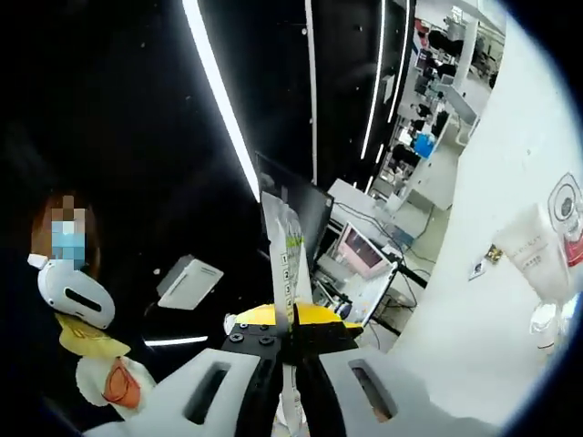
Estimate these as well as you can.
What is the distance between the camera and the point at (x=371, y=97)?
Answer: Roughly 3.90m
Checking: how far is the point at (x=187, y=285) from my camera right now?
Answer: Roughly 2.39m
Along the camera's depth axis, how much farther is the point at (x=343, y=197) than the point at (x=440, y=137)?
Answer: Roughly 3.12m
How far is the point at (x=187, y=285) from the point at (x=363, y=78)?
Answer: Roughly 5.26m
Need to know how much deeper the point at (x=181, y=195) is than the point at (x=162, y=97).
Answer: Roughly 0.79m
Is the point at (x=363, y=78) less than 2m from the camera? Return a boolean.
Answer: False
